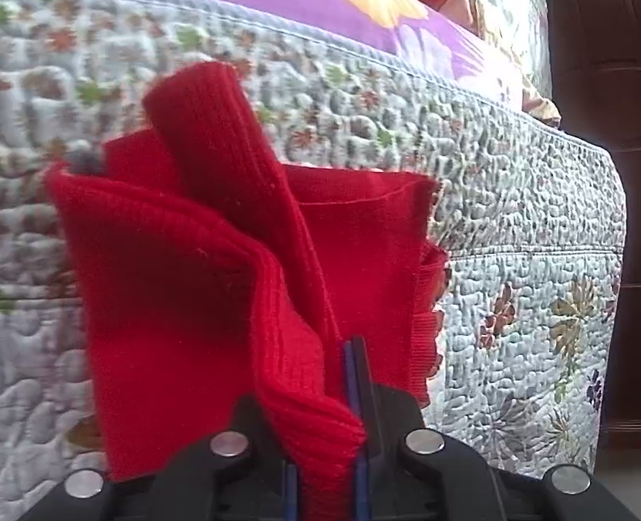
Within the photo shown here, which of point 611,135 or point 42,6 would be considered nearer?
point 42,6

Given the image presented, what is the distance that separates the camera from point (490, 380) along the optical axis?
57.2 cm

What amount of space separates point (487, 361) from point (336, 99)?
403 mm

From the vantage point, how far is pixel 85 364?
22.3cm

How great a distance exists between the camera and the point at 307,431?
0.078 meters

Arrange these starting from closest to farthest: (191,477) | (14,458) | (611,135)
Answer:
1. (191,477)
2. (14,458)
3. (611,135)

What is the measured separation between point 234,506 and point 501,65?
49.2 cm

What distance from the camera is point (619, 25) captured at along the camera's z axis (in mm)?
896

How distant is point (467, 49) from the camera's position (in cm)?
39.8

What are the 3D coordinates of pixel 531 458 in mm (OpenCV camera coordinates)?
(321, 310, 630)

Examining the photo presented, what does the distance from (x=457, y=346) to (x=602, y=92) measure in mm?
872

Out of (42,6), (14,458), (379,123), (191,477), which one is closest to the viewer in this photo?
(191,477)

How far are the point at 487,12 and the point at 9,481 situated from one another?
0.967m

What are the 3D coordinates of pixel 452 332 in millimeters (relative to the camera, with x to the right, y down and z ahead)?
(140, 78, 488)

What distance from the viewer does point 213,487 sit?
0.222ft

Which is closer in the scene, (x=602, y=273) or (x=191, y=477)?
(x=191, y=477)

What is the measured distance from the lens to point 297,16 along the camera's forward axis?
0.266 m

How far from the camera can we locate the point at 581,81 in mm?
983

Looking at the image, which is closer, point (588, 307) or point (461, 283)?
point (461, 283)

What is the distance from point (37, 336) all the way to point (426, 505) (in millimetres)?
205

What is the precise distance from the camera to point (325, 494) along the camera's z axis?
7.7 cm

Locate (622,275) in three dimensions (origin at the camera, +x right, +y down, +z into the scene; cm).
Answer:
(76.6, 5.1, 102.3)

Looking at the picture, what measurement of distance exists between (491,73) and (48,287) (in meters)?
0.419
